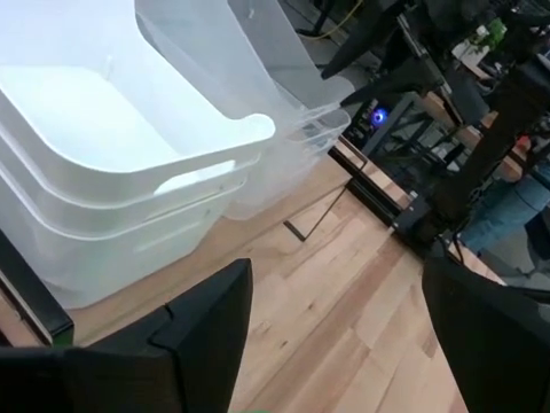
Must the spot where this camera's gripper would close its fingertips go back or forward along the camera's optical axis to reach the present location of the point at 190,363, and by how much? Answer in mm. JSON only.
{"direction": "back", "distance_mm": 44}

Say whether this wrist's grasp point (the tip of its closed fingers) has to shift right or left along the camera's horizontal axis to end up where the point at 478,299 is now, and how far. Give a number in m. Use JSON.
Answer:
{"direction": "right", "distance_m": 0.024}

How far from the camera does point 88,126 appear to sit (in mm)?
322

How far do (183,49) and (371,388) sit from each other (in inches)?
18.19

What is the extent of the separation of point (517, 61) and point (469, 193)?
0.235m

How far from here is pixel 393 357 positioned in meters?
0.527

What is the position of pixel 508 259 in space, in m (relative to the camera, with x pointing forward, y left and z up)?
(2.725, -1.810, -0.414)

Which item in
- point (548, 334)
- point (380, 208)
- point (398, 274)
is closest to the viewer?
point (548, 334)

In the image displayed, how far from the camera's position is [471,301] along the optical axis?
76 millimetres

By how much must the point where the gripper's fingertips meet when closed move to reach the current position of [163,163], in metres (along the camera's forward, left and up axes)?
(0.062, 0.068, 0.039)

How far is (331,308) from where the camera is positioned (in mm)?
537

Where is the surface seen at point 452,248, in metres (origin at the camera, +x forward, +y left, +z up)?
(0.754, -0.374, -0.088)

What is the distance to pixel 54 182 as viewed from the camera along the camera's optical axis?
160mm

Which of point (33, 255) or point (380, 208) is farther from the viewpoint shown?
point (380, 208)

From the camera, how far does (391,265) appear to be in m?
0.680

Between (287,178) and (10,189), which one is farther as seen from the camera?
(287,178)

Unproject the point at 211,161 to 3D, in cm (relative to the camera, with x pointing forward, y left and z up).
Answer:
(20.1, 3.3, 2.4)

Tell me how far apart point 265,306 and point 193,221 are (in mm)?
271

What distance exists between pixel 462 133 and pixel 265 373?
1756 millimetres

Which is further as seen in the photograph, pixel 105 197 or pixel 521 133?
pixel 521 133

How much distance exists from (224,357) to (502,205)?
87.20 inches

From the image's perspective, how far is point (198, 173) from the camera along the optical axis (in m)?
0.208

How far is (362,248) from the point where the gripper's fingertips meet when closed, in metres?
0.587

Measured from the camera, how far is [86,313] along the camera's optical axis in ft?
0.758

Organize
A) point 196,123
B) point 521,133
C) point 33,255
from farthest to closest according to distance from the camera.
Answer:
point 521,133 > point 196,123 > point 33,255

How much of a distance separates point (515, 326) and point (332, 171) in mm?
452

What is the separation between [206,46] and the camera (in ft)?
1.280
